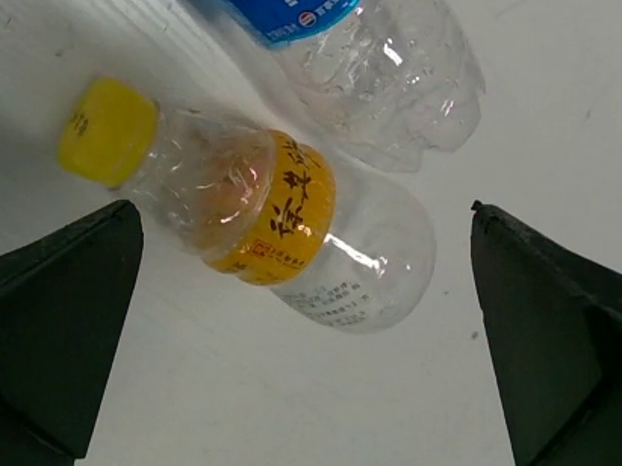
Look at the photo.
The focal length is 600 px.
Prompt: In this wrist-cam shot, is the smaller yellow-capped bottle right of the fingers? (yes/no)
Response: no

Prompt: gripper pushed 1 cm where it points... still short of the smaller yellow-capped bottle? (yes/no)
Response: yes

